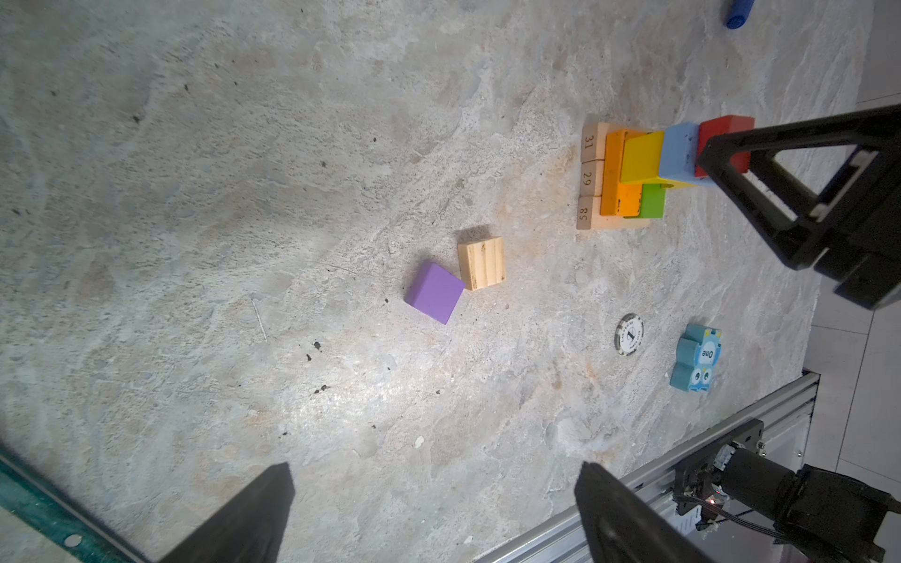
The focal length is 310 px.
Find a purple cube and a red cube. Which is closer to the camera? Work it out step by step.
Purple cube: pixel (436, 288), depth ≈ 20.5 cm
Red cube: pixel (727, 124), depth ≈ 18.3 cm
Depths: 18.3 < 20.5
Closer to the camera: red cube
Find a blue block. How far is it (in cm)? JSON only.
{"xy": [680, 135], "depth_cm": 19.7}
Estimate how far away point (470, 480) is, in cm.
26.4
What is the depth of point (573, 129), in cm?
24.8
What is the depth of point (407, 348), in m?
0.220
